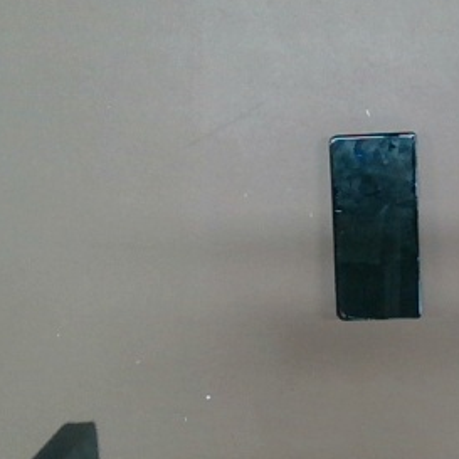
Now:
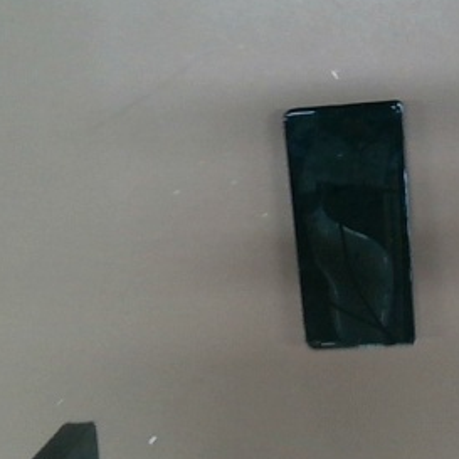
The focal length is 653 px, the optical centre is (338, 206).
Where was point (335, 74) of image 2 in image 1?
[368, 113]
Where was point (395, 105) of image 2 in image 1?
[411, 135]
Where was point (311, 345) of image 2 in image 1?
[340, 316]
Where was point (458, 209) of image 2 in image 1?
[455, 215]
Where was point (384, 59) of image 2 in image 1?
[403, 103]
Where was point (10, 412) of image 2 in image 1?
[97, 369]
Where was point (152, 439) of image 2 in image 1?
[207, 396]
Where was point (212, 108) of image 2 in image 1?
[278, 133]
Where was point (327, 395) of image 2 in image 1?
[350, 362]
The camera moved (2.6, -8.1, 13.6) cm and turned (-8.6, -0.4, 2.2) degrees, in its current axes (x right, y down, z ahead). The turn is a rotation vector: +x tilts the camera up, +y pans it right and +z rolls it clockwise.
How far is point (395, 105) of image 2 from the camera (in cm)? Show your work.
Match in image 1: (411, 135)
Lens distortion: small
With the camera's turn undone = (411, 135) rotated by (8.6, 0.4, -2.2) degrees = (413, 30)
Shift in y = 30 - 105 = -75 px
Pixels from centre = 30 - 206 = -176 px
Depth = (focal length · move down - pixels from centre · move ahead) / shift = (653 · (-8.1) - (-176) · 13.6) / (-75) = (-5289.3 - (-2393.6)) / (-75) = -2895.7 / (-75) = 38.6 cm
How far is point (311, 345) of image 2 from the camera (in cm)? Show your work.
Match in image 1: (340, 316)
Lens distortion: small
With the camera's turn undone = (340, 316) rotated by (8.6, 0.4, -2.2) degrees = (347, 217)
Shift in y = 217 - 345 = -128 px
Pixels from centre = 217 - 206 = 11 px
Depth = (focal length · move down - pixels from centre · move ahead) / shift = (653 · (-8.1) - 11 · 13.6) / (-128) = (-5289.3 - 149.6) / (-128) = -5438.9 / (-128) = 42.5 cm
